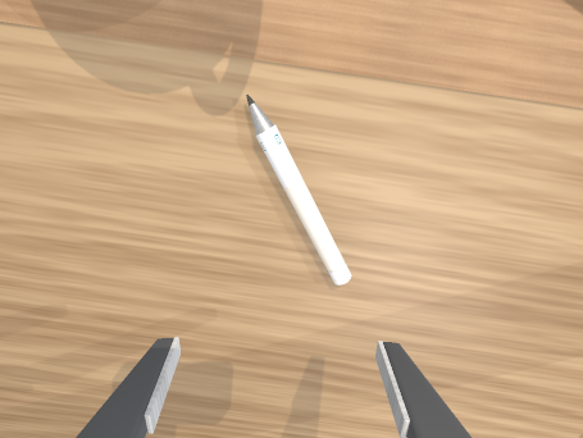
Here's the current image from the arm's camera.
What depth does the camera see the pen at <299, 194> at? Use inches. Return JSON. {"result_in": 7.3}
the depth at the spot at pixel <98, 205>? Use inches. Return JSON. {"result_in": 7.8}
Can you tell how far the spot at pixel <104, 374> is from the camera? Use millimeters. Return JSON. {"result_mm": 247}
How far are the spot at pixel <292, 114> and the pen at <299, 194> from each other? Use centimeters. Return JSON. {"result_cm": 3.7}
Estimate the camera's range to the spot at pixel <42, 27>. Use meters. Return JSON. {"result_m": 0.166}
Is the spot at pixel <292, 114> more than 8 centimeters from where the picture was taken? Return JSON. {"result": true}
